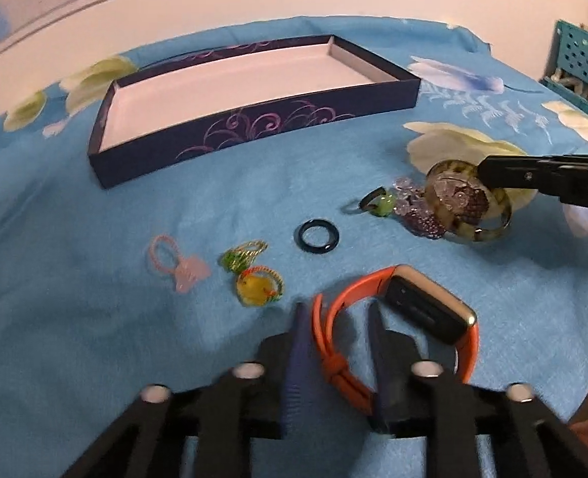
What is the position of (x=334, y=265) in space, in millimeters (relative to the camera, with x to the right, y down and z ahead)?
(21, 13, 159)

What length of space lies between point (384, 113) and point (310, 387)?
0.244m

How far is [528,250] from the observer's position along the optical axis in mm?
155

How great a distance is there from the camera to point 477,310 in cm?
13.5

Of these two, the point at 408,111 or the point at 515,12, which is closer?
the point at 408,111

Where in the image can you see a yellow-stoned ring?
(257, 287)

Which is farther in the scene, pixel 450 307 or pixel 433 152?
pixel 433 152

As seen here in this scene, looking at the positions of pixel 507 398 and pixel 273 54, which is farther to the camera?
pixel 273 54

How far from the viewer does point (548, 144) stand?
0.770 ft

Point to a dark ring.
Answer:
(316,235)

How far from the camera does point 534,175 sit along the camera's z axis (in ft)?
0.436

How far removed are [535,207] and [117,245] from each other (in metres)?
0.289

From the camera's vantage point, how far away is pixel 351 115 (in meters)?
0.258

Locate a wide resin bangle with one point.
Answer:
(469, 204)

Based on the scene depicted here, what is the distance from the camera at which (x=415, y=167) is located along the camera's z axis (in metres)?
0.211

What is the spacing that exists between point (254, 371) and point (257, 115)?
0.195 meters

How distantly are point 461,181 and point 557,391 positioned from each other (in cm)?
14.8

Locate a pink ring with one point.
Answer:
(176, 262)

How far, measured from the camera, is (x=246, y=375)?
76mm

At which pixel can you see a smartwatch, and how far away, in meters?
(427, 305), 0.120 meters

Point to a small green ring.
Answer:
(376, 202)

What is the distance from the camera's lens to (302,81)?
31.3cm

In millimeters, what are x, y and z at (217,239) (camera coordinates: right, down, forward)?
(-43, 1, 173)
